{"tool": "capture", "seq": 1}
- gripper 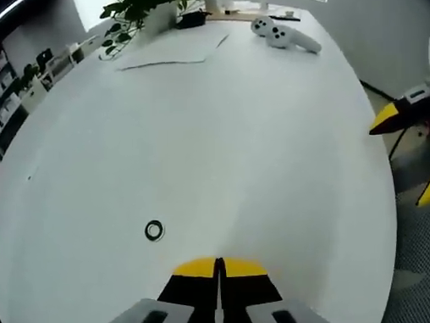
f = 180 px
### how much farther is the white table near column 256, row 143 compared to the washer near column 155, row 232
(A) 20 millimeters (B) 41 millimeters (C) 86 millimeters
(B)

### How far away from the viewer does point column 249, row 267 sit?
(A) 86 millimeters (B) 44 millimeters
(A)

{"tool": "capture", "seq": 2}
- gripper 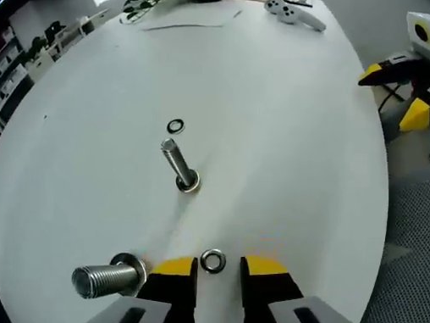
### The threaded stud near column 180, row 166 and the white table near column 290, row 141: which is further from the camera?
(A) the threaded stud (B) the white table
(B)

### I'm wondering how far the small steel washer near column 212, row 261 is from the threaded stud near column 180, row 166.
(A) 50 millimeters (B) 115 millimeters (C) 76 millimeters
(C)

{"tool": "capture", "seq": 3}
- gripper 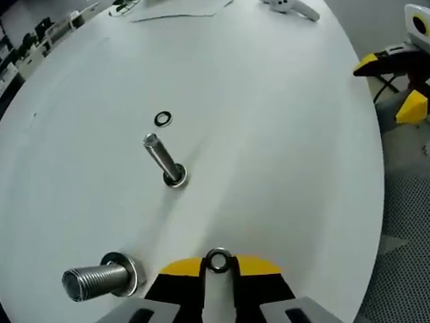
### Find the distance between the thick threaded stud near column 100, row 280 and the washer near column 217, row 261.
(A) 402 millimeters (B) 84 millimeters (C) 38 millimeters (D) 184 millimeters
(B)

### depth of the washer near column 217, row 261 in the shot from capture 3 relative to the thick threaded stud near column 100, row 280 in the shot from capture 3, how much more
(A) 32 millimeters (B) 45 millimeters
(B)

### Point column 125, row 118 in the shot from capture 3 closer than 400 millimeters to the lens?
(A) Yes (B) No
(A)

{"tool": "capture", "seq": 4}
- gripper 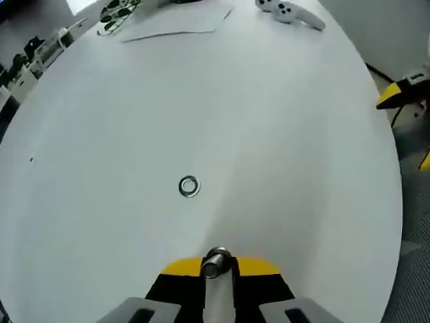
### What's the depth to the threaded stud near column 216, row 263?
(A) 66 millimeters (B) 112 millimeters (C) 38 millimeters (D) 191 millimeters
(B)

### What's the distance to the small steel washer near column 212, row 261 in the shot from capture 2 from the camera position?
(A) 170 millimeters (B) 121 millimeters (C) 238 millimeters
(B)

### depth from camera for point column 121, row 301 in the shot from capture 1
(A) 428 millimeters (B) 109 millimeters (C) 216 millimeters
(B)

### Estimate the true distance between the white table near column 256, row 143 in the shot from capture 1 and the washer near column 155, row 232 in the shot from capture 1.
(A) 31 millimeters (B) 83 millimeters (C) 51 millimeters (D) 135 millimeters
(D)

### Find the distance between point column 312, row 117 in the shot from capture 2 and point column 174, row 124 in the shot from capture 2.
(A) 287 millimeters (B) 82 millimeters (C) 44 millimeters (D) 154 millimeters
(D)

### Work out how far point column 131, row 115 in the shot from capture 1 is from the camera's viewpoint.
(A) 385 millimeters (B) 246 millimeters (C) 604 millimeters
(B)

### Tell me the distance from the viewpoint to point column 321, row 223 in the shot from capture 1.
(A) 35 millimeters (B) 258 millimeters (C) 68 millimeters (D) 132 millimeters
(D)

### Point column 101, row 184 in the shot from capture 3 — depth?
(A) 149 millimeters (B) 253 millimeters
(A)

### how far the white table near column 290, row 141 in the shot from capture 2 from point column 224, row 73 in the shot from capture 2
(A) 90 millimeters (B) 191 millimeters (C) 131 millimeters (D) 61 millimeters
(C)

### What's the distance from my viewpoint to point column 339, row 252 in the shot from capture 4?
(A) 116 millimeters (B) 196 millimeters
(A)

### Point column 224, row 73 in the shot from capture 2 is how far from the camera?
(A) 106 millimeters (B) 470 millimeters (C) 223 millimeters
(C)

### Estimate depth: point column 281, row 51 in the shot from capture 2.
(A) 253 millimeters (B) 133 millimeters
(A)

